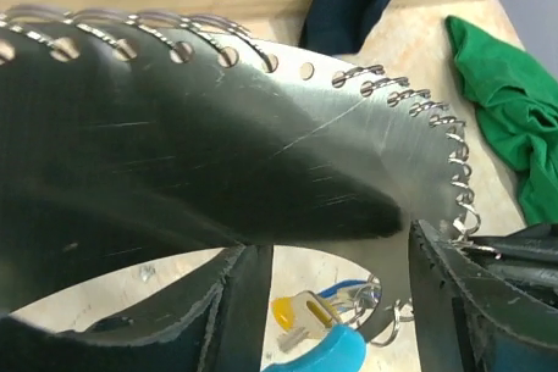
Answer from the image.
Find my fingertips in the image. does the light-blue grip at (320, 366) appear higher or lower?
lower
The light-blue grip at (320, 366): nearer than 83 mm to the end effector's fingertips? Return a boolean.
true
